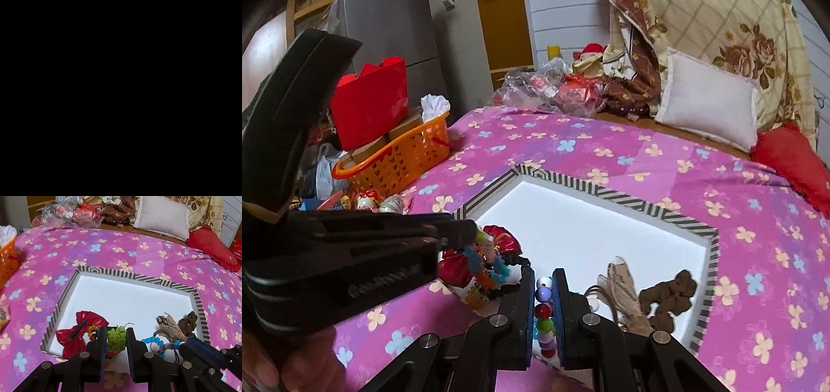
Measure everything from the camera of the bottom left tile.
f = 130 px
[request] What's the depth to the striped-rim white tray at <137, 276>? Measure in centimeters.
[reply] Estimated at 31.5cm.
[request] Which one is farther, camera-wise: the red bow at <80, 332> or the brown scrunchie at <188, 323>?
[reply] The brown scrunchie.
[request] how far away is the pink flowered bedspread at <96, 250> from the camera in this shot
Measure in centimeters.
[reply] I'd say 43.2cm.
